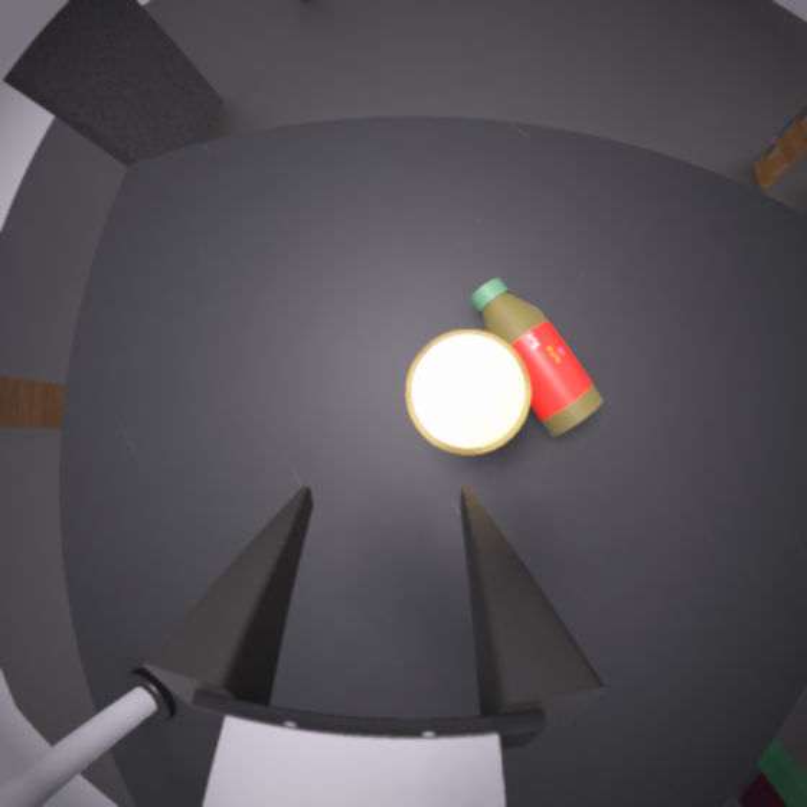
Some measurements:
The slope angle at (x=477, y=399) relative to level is 0 deg.
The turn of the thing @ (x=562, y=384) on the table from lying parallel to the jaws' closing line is 56 deg.
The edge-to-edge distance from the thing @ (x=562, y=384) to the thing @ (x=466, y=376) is 5 mm.
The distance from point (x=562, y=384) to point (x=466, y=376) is 100 mm.
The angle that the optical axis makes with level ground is 80 deg.
